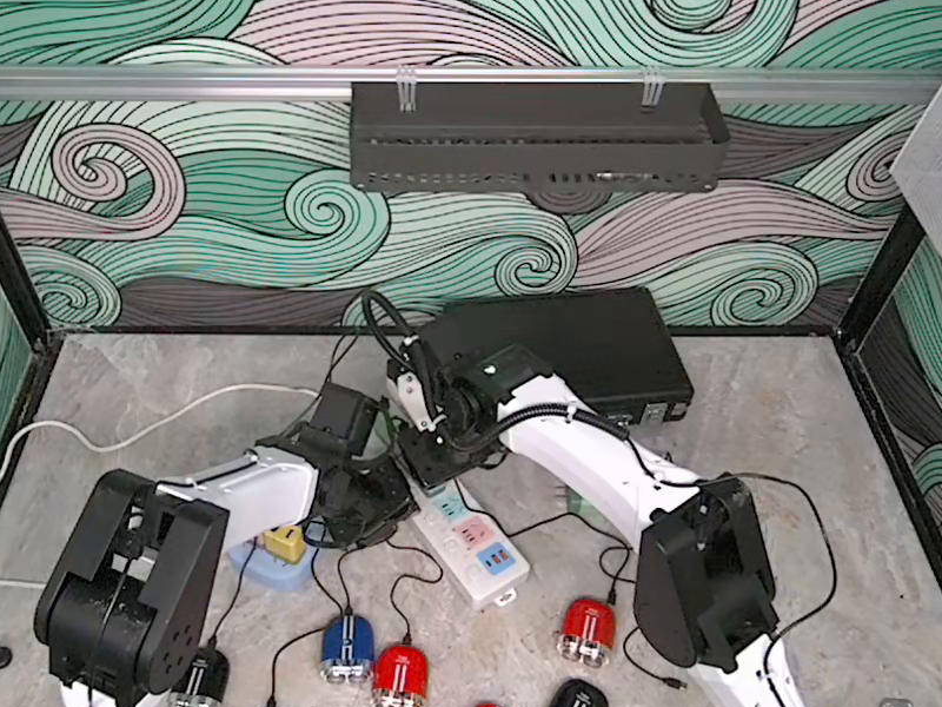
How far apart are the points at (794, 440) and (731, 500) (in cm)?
56.3
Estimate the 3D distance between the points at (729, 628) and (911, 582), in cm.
48.8
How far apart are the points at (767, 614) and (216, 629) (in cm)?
56.1
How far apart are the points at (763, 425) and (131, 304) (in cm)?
90.0
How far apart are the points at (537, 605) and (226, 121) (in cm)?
68.0
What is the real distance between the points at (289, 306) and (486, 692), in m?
0.612
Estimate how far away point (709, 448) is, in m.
1.108
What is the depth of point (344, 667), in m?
0.878
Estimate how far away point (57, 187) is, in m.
1.099
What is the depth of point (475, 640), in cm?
93.7
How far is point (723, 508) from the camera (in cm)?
61.8
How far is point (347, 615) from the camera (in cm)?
92.7
